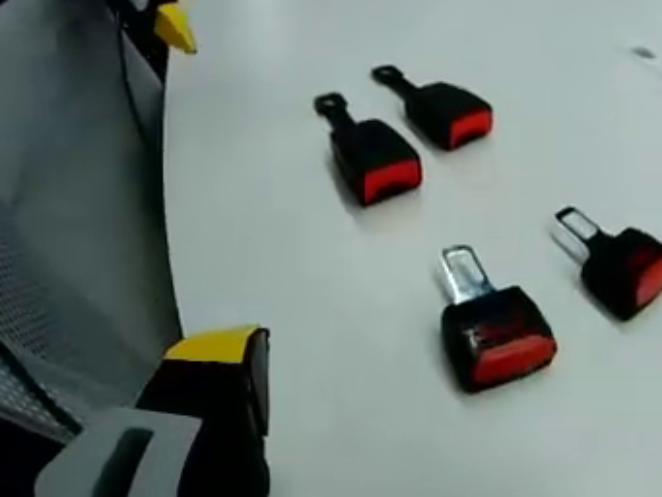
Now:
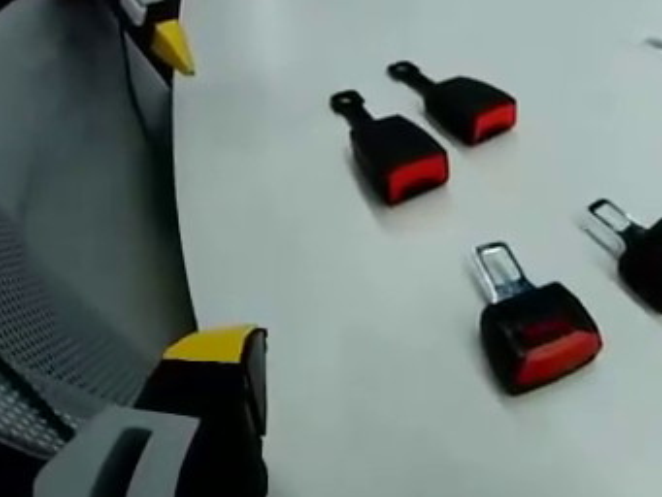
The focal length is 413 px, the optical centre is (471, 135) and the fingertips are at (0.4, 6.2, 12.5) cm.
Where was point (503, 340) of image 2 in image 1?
[462, 341]
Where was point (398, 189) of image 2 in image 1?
[373, 191]
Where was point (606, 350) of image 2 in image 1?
[561, 354]
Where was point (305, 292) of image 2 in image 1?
[282, 288]
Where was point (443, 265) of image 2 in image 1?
[412, 266]
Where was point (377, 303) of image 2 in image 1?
[347, 302]
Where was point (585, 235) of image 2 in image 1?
[551, 242]
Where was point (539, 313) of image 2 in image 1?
[497, 316]
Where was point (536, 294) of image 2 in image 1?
[496, 296]
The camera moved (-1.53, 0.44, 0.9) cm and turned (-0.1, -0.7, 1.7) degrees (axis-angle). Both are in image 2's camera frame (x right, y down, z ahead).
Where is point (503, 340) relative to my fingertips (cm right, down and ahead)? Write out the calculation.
Same point in image 1: (462, 341)
Lens distortion: too large to triangulate
Depth: about 18.1 cm
Right of the camera: about 1.5 cm
Down from the camera: about 9.9 cm
From the fingertips = (right, down, depth) - fingertips = (1.5, 9.9, 18.1) - (0.4, 6.2, 12.5) = (1.1, 3.7, 5.6) cm
Between the fingers? no
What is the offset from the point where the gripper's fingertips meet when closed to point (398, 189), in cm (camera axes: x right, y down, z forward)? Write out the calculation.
Same point in image 1: (373, 191)
Lens distortion: too large to triangulate
Depth: about 27.3 cm
Right of the camera = (x - centre x) * depth / focal length = (398 - 471) * 27.3 / 413 = -4.8 cm
Down from the camera = (y - centre y) * depth / focal length = (189 - 135) * 27.3 / 413 = 3.6 cm
From the fingertips = (right, down, depth) - fingertips = (-4.8, 3.6, 27.3) - (0.4, 6.2, 12.5) = (-5.2, -2.6, 14.8) cm
Between the fingers? no
